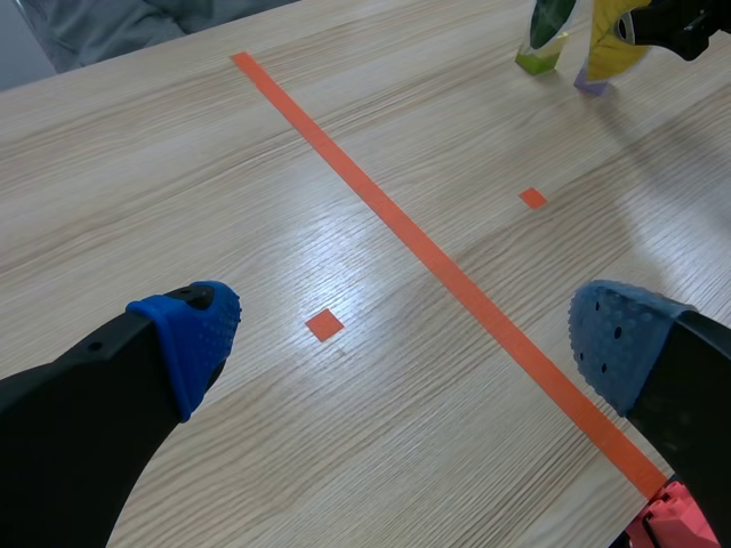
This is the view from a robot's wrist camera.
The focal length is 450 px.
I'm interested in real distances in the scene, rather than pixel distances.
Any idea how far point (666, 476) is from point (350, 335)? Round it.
22cm
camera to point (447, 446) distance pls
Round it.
28cm
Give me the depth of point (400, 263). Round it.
35cm
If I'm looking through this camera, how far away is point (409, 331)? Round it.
32cm
